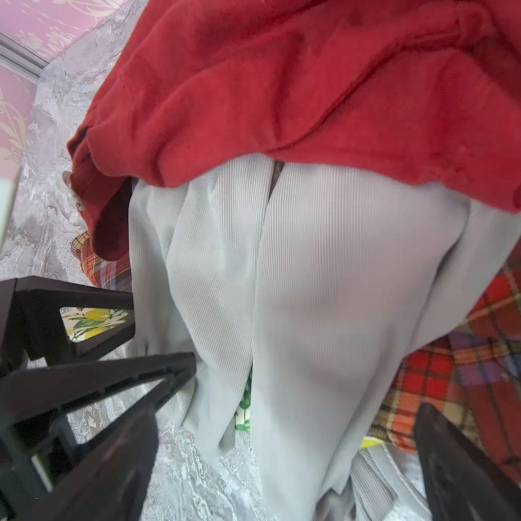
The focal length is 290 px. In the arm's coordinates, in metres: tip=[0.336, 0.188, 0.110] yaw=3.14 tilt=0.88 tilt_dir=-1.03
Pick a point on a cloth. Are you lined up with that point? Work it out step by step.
Cloth: pixel (403, 89)
Spot straight below the gripper: (317, 403)
Error right in the picture: about 0.048 m
Error up in the picture: about 0.098 m
Picture right, in the arm's axes = (cos(yaw), sin(yaw)) = (cos(3.14), sin(3.14)) = (-1.000, 0.002)
Picture up, in the arm's axes = (-sin(yaw), cos(yaw)) = (-0.002, -1.000)
Move = error right * picture right + error up * picture up = 0.048 * (-1.000, 0.002) + 0.098 * (-0.002, -1.000) = (-0.048, -0.098) m
Goal = tip + move = (0.336, 0.188) + (-0.048, -0.098) = (0.288, 0.090) m
Length of the move = sqrt((-0.048)^2 + (-0.098)^2) = 0.109 m
Lined up (within 0.02 m)? 0.109 >= 0.02, so no
